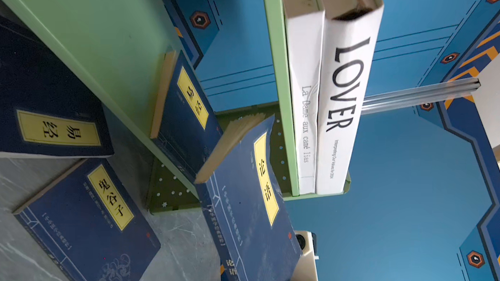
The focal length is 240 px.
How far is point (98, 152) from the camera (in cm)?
32.2
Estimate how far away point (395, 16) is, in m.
0.583
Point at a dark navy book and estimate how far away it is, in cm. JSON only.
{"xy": [6, 86], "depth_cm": 23.1}
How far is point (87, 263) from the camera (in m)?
0.298
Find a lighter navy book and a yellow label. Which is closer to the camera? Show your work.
Lighter navy book: at (92, 231), depth ≈ 31.1 cm
Yellow label: at (193, 99), depth ≈ 34.6 cm
Compare the depths: 31.1 < 34.6
Answer: lighter navy book
